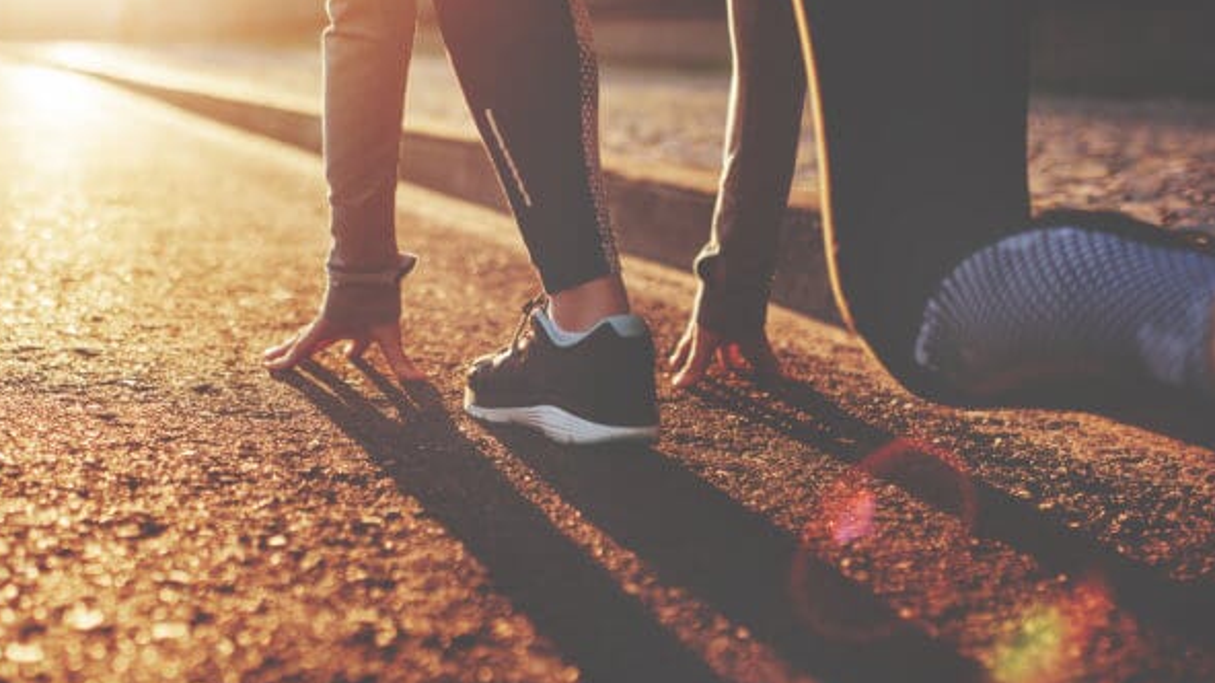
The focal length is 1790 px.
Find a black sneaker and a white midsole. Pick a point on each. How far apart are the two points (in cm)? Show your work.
Black sneaker: pixel (570, 381), depth ≈ 178.8 cm
White midsole: pixel (560, 424), depth ≈ 179.9 cm
Offset in the image plane ≈ 4.5 cm
Depth offset = 179.9 - 178.8 = 1.1 cm
Straight-line distance = √(offset in the image plane² + depth offset²) = √(4.5² + 1.1²) = 4.6 cm
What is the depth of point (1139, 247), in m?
1.306
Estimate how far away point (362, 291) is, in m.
2.044
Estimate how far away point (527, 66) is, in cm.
172.2
